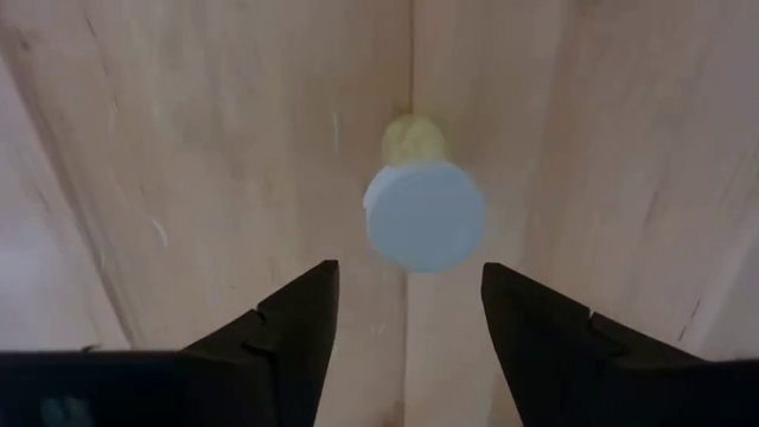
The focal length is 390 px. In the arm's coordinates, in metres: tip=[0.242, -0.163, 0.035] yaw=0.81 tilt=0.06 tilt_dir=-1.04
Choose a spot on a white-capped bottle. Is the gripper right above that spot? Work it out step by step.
White-capped bottle: at (423, 214)
Where the gripper would land: (409, 211)
Offset right in the image: about 0.001 m
Offset up in the image: about 0.024 m
Image right, in the arm's axes = (cos(yaw), sin(yaw)) = (cos(0.81), sin(0.81)) = (0.689, 0.724)
Image up, in the arm's axes = (-sin(yaw), cos(yaw)) = (-0.724, 0.689)
Move = offset right * image right + offset up * image up = 0.001 * (0.689, 0.724) + 0.024 * (-0.724, 0.689) = (-0.017, 0.017) m
Goal = tip + move = (0.242, -0.163) + (-0.017, 0.017) = (0.225, -0.146) m
Distance to move = sqrt((-0.017)^2 + 0.017^2) = 0.024 m
Lined up (within 0.02 m)? 0.024 >= 0.02, so no
